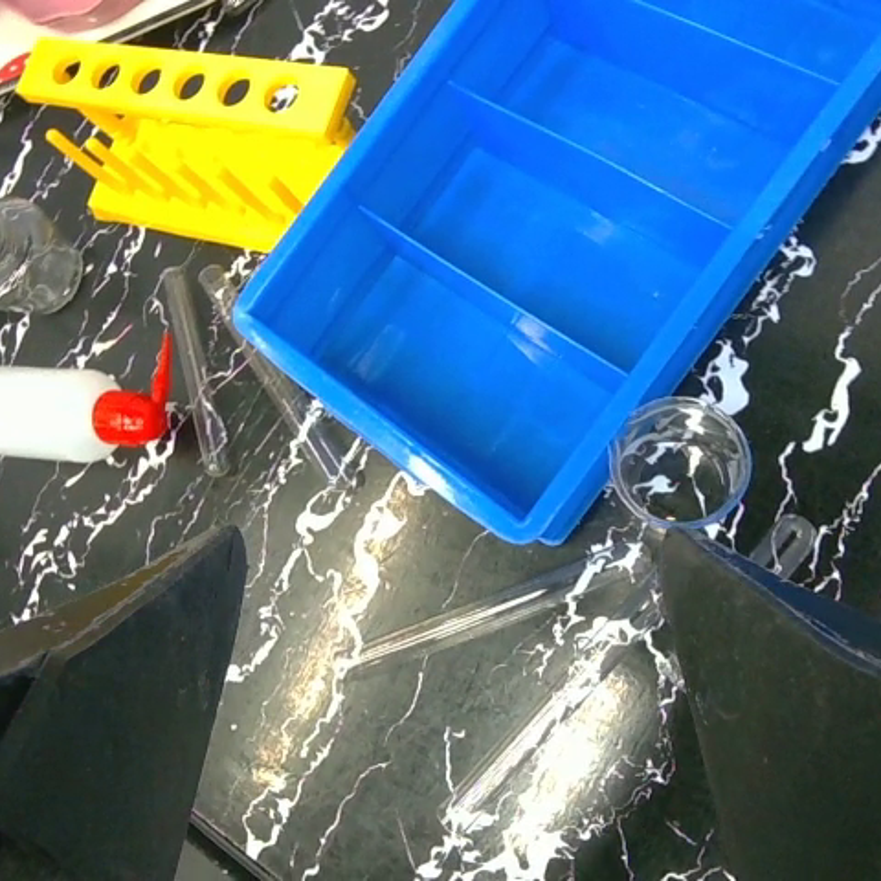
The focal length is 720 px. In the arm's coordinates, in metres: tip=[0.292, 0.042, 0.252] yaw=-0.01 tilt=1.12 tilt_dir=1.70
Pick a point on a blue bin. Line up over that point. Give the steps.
Blue bin: at (558, 202)
Where the gripper would land: (580, 587)
Error right in the image ≈ -0.001 m
Error up in the image ≈ 0.217 m
Image right, in the arm's axes = (cos(yaw), sin(yaw)) = (cos(-0.01), sin(-0.01)) = (1.000, -0.010)
Image up, in the arm's axes = (-sin(yaw), cos(yaw)) = (0.010, 1.000)
Move = error right × image right + error up × image up = -0.001 × (1.000, -0.010) + 0.217 × (0.010, 1.000) = (0.001, 0.217) m
Goal = tip + move = (0.292, 0.042) + (0.001, 0.217) = (0.293, 0.259) m
Length of the move = √(0.001² + 0.217²) = 0.217 m
Lined up before moving (within 0.02 m)? 0.217 ≥ 0.02, so no
